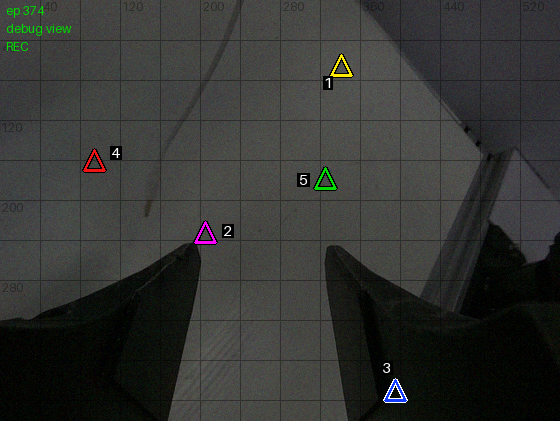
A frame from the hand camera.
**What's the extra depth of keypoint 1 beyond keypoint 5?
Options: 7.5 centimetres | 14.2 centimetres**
7.5 centimetres

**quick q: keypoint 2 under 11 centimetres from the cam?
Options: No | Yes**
No

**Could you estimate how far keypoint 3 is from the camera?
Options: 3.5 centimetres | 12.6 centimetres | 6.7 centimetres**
6.7 centimetres

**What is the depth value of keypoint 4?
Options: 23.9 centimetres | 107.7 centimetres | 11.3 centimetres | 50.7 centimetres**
23.9 centimetres

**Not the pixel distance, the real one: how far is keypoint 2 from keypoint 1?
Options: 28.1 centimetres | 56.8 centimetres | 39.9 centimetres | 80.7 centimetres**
28.1 centimetres

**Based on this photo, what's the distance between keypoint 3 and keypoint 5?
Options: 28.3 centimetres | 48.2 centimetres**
28.3 centimetres

